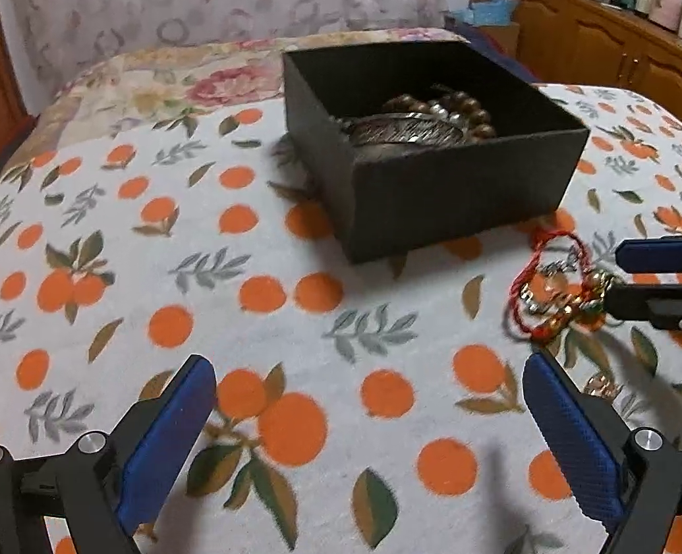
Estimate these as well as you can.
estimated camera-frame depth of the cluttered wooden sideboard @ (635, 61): 1.014 metres
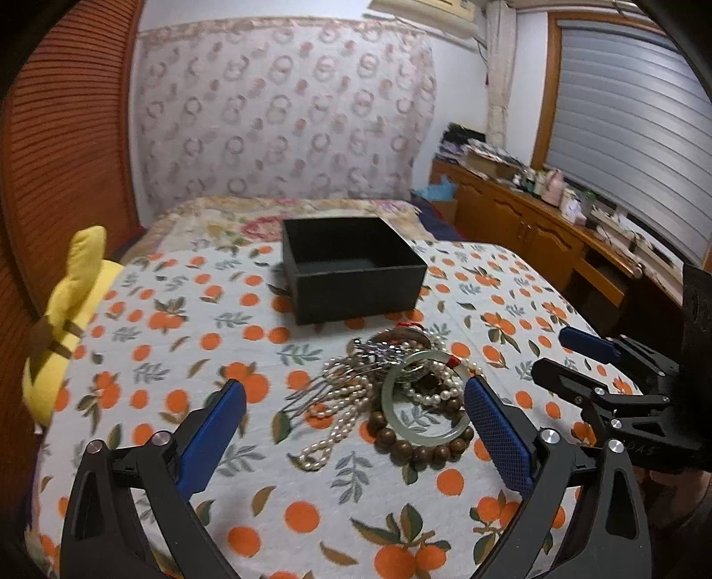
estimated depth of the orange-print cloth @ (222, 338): 0.228 metres
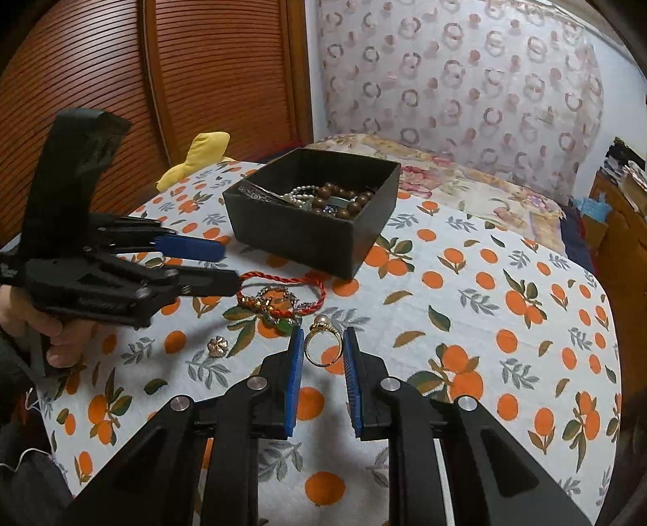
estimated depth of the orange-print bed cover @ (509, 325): 0.156 metres
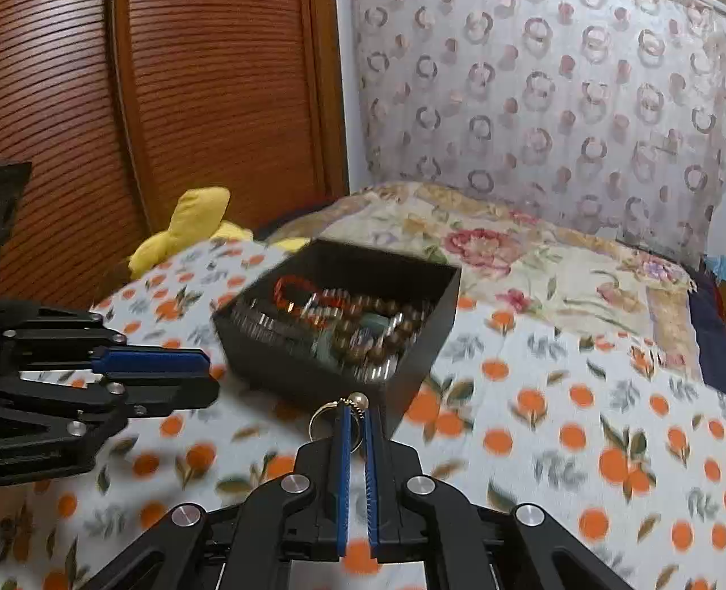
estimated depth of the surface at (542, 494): 0.152 metres
